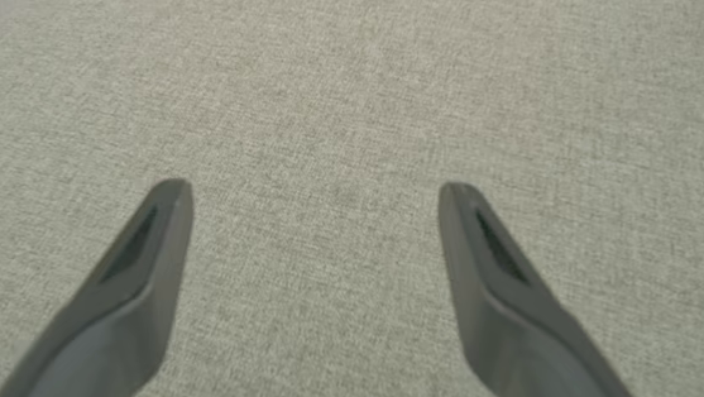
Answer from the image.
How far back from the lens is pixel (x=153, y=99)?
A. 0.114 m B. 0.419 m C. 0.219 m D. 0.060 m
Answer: C.
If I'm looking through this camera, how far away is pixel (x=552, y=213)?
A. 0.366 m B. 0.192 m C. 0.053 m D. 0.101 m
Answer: B.
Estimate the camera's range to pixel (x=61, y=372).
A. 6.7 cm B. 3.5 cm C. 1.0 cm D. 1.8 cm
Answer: A.
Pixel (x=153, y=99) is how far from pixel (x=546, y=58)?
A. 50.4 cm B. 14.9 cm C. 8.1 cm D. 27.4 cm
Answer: B.
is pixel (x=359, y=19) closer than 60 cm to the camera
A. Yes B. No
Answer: A.
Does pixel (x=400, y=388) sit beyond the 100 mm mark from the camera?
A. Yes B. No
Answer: A.
